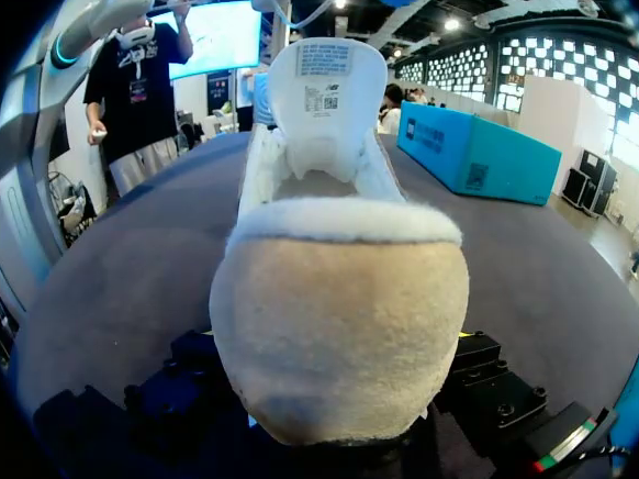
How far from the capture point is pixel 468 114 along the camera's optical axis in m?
0.27

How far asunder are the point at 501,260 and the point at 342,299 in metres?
0.25

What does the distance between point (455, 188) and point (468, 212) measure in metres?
0.07

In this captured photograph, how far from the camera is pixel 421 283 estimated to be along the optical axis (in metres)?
0.04

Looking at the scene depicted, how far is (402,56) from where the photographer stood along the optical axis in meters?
5.10

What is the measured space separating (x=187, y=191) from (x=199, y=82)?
4.71 meters

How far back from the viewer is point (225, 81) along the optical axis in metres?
3.61

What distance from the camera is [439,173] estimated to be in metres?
0.39

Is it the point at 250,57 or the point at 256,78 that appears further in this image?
the point at 256,78

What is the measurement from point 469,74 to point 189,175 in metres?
6.82

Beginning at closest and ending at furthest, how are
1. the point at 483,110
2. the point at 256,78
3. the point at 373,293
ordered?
the point at 373,293 → the point at 256,78 → the point at 483,110

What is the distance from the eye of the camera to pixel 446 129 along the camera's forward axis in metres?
0.34

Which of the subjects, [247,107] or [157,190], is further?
[247,107]

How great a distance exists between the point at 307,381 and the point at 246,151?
23.41 inches

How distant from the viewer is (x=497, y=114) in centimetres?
366.4

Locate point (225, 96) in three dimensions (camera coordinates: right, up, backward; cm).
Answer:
(-196.8, 288.5, -377.1)

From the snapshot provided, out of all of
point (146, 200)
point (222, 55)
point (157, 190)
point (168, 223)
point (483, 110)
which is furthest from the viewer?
point (483, 110)

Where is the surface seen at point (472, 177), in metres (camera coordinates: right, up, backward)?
(0.259, 0.107, -0.321)

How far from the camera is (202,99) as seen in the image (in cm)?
356.2

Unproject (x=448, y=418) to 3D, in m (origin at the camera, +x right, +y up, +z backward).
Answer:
(0.070, -0.101, -0.085)

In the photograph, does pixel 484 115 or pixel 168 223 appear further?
pixel 484 115

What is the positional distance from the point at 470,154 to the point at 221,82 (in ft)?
16.52

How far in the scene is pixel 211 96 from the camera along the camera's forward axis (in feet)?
12.18
